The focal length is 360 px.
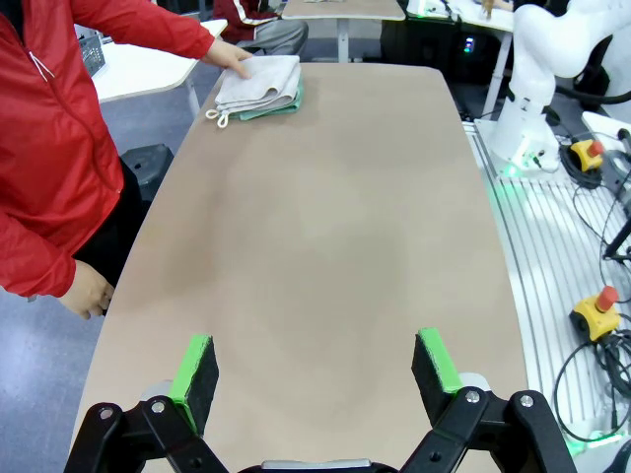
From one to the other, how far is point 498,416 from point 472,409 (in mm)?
11

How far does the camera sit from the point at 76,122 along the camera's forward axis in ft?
1.621

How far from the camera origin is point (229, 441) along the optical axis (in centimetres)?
36.9

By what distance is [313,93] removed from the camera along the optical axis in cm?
79.8

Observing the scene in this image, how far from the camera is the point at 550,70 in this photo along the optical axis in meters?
0.586

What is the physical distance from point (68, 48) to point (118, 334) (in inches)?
18.81

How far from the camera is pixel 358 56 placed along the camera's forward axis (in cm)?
254.1

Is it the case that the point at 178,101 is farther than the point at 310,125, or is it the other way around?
the point at 178,101

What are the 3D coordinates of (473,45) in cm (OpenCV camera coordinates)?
(121.4, -150.4, 224.9)

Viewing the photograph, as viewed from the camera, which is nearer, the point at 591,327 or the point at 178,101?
the point at 591,327

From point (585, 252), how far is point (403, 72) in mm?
643

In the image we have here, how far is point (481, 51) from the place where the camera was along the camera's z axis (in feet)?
7.492

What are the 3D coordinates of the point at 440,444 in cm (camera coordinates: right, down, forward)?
(3.2, 5.1, 7.6)

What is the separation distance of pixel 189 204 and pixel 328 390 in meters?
0.393

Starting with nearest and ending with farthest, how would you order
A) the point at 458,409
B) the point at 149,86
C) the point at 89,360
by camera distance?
the point at 458,409 < the point at 149,86 < the point at 89,360

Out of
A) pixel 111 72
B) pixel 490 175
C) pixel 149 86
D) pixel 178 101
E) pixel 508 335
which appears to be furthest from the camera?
pixel 178 101

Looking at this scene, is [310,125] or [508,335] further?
[310,125]

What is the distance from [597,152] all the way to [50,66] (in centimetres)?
124.2

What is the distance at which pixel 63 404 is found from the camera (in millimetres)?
1189

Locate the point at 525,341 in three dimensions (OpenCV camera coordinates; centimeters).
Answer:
(38.5, 18.0, 55.9)

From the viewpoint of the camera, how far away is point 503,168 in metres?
0.804

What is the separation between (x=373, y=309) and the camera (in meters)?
0.467

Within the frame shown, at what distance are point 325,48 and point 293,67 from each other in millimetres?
2297
